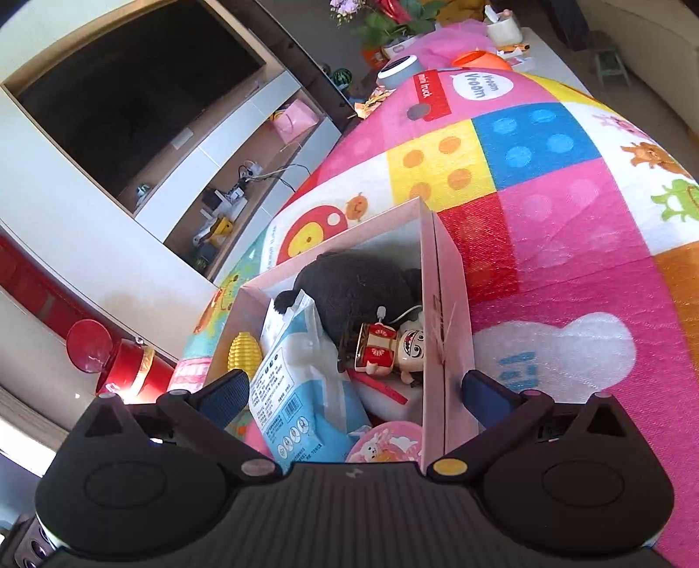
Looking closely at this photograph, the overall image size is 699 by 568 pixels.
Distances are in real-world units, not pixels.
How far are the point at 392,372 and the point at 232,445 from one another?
12.8 centimetres

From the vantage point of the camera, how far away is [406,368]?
0.563ft

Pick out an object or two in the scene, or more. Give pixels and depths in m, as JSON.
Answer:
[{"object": "black plush", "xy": [358, 284], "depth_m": 0.201}, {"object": "red container", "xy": [131, 367], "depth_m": 0.815}, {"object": "grey round speaker", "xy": [399, 70], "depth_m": 0.354}]

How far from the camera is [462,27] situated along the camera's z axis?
569mm

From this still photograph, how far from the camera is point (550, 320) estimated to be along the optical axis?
0.170m

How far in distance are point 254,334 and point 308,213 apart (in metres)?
0.163

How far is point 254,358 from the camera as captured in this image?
252mm

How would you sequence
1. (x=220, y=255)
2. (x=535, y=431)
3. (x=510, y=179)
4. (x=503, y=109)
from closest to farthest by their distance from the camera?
1. (x=535, y=431)
2. (x=510, y=179)
3. (x=503, y=109)
4. (x=220, y=255)

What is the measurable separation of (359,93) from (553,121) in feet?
10.529

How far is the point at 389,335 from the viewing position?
0.180 metres

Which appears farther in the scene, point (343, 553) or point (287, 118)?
point (287, 118)

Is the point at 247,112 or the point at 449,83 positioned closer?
the point at 449,83

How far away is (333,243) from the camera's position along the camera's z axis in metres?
0.239

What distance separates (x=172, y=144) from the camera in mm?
1538

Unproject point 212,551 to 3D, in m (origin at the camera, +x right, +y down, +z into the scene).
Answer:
(-0.021, 0.037, 0.033)

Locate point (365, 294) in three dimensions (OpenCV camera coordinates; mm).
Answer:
(7, 0, 198)

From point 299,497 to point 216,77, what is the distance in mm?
2422

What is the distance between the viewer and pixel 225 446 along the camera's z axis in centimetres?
6.1
